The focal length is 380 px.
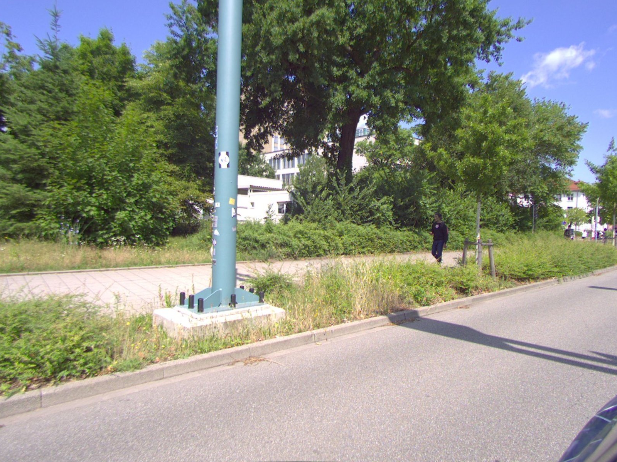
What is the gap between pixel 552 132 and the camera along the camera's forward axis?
2721 cm

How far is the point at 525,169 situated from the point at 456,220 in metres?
9.58

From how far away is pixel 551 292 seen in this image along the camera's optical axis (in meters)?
9.34

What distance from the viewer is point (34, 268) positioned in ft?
28.2

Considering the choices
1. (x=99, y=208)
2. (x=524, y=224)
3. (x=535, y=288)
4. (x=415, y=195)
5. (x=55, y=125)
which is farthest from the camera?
(x=524, y=224)

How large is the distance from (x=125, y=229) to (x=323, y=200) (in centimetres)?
896

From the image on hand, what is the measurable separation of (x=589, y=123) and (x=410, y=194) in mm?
18028

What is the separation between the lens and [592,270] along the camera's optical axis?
12.9 m

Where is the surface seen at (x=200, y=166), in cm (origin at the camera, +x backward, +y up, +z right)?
(-2221, 361, -632)

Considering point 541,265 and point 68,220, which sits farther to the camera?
point 68,220

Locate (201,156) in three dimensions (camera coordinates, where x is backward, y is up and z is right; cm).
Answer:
(-2109, 397, -595)

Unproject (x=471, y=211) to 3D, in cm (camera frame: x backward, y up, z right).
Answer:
(-2221, 110, 935)

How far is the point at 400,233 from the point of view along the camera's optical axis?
1723 cm

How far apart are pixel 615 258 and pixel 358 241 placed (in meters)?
10.6

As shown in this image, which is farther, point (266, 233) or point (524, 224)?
point (524, 224)

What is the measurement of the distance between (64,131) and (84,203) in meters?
3.01

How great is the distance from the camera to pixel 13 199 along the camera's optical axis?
1160 centimetres

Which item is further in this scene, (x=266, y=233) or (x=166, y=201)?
(x=166, y=201)

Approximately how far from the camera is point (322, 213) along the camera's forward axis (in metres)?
15.1

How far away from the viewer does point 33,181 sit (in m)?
12.3

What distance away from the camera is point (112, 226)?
38.1 feet

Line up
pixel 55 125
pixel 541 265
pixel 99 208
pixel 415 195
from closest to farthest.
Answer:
pixel 541 265
pixel 99 208
pixel 55 125
pixel 415 195

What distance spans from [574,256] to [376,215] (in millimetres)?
6920
